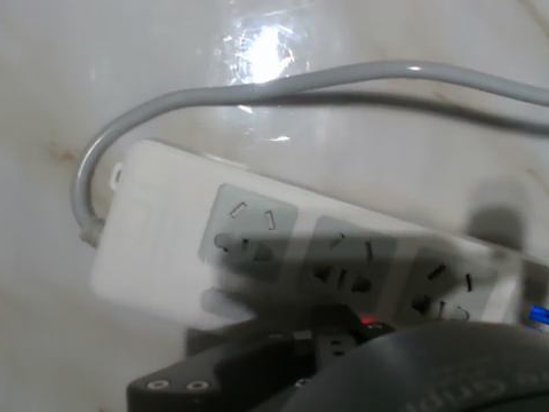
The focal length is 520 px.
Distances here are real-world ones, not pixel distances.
(1) How far is the spot at pixel x=148, y=326 away from the spot at pixel x=496, y=306?
Solution: 15.4cm.
(2) For this image, determine the depth of the spot at pixel x=496, y=306.
Solution: 21.6cm.
(3) What is the depth value of the spot at pixel x=178, y=39?
Solution: 23.1cm.
(4) Depth check: which is nearer the camera, the spot at pixel x=148, y=326 or the spot at pixel x=122, y=240?
Solution: The spot at pixel x=122, y=240.
